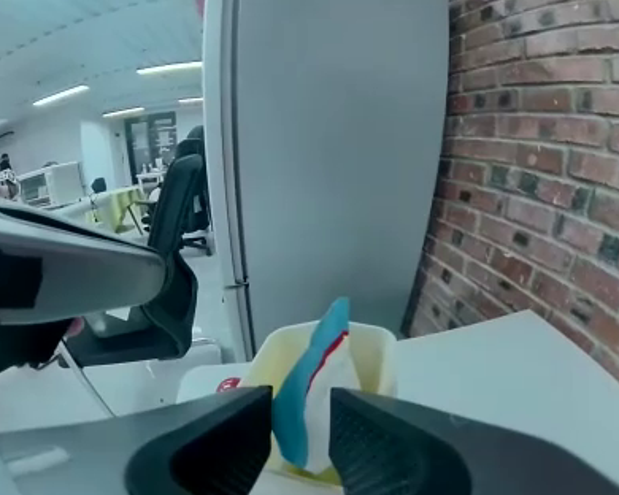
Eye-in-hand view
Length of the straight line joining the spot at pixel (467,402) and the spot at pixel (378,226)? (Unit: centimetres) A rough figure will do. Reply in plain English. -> A string stretched from the spot at pixel (467,402) to the spot at pixel (378,226) would measure 42 cm.
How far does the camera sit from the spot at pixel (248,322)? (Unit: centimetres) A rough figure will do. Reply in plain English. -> Measured from the camera, the spot at pixel (248,322) is 58 cm away.
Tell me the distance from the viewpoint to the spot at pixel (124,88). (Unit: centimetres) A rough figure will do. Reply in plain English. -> The camera depth at the spot at pixel (124,88) is 298 cm.
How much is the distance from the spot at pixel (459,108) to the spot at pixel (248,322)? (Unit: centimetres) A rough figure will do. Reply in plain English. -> The distance separating the spot at pixel (459,108) and the spot at pixel (248,322) is roughly 78 cm.
